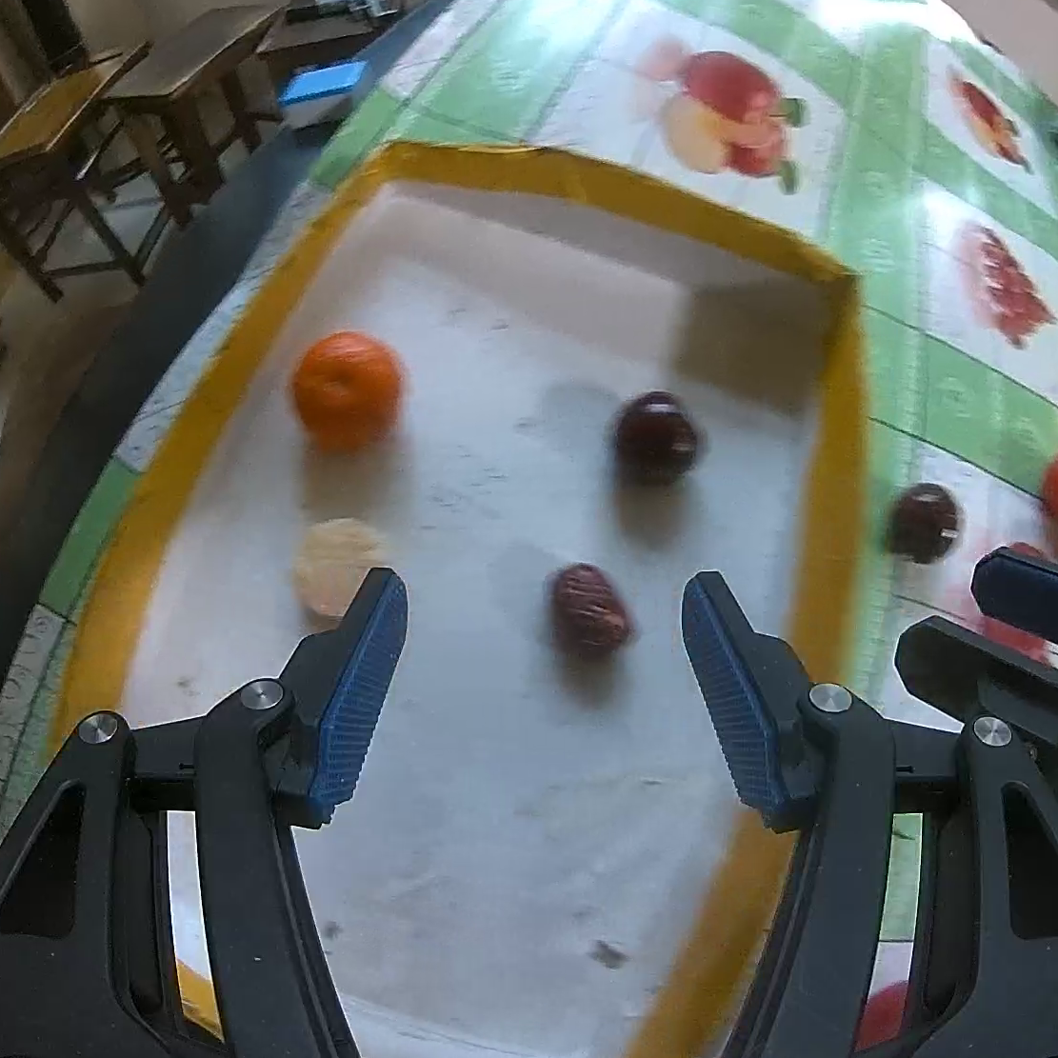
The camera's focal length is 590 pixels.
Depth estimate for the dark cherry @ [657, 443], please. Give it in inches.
About 7 in from the camera.
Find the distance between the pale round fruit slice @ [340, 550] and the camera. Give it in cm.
It's 16 cm away.
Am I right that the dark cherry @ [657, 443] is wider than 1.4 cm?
yes
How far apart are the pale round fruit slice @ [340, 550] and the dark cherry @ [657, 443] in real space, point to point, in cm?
10 cm
